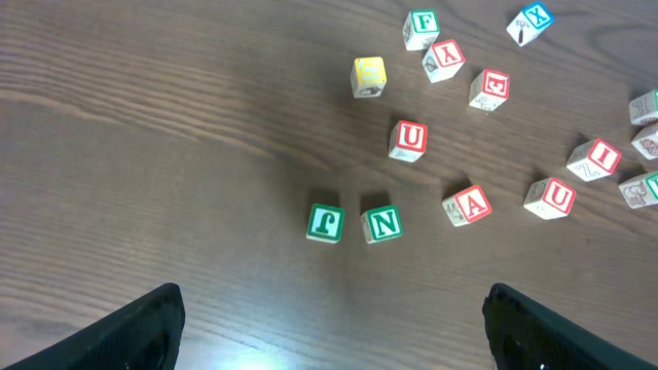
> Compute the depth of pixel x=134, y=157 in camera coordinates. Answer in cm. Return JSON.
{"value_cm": 33.3}
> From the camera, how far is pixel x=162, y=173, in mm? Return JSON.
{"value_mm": 332}
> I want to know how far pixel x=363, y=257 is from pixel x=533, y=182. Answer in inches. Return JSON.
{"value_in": 8.2}
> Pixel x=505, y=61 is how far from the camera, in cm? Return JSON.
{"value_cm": 40.0}
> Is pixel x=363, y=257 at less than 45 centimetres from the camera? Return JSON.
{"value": true}
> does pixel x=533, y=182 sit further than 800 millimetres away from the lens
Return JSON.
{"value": false}
